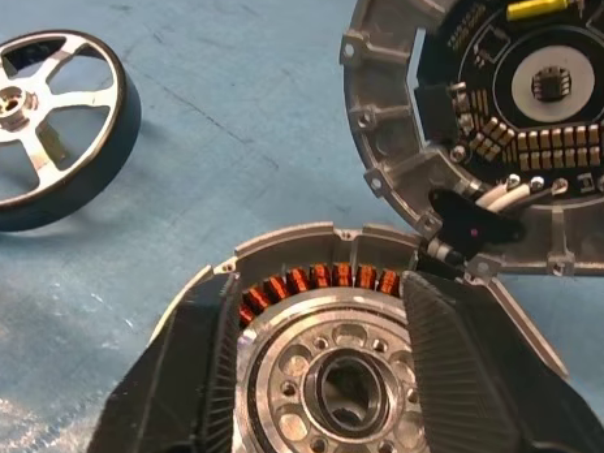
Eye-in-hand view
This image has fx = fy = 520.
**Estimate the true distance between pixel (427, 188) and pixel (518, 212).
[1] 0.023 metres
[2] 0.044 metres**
1

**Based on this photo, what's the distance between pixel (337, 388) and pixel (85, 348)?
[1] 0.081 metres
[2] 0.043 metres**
1

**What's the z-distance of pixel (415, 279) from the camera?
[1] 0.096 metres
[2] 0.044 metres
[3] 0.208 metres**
1

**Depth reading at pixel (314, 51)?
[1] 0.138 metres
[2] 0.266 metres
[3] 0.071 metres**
2

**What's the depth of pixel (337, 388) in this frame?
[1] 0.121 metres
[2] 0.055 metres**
1

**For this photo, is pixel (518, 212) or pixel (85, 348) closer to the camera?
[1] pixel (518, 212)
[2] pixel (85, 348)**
1

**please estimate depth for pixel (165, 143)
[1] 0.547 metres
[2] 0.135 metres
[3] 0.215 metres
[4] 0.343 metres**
3

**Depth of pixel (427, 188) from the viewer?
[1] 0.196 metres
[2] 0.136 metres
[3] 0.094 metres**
2

